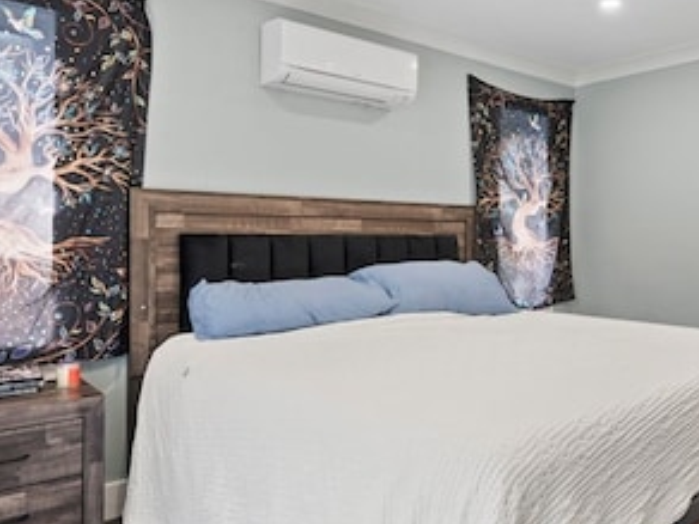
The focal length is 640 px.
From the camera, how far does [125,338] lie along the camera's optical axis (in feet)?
9.80

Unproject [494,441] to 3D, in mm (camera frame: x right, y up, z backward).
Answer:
(300, -364, -1264)

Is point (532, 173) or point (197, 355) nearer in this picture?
point (197, 355)

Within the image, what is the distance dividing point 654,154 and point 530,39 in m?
1.21

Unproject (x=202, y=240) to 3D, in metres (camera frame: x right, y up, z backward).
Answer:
(-0.62, 0.10, -3.07)

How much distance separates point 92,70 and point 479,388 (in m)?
2.14

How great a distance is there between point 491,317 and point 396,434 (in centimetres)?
194

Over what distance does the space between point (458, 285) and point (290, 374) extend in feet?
5.03

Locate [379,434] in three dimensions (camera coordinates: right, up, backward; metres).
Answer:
(0.08, -0.39, -1.46)

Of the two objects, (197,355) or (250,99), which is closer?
(197,355)

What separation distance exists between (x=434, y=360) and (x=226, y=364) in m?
0.70

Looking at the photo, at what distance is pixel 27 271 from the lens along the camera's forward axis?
2777mm

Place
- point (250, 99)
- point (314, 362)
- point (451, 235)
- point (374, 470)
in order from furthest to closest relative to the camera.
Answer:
point (451, 235) → point (250, 99) → point (314, 362) → point (374, 470)

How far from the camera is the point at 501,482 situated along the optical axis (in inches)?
46.3

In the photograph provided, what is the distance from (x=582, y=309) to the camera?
4.75m

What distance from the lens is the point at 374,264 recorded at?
3572 millimetres

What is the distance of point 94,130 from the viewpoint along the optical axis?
2899 millimetres

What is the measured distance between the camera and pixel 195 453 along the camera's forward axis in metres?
2.21

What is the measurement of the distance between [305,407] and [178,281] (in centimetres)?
150

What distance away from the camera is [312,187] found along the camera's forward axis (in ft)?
11.6

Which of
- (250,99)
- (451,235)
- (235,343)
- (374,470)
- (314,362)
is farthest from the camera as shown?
(451,235)

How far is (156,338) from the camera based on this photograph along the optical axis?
119 inches

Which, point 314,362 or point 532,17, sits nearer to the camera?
point 314,362
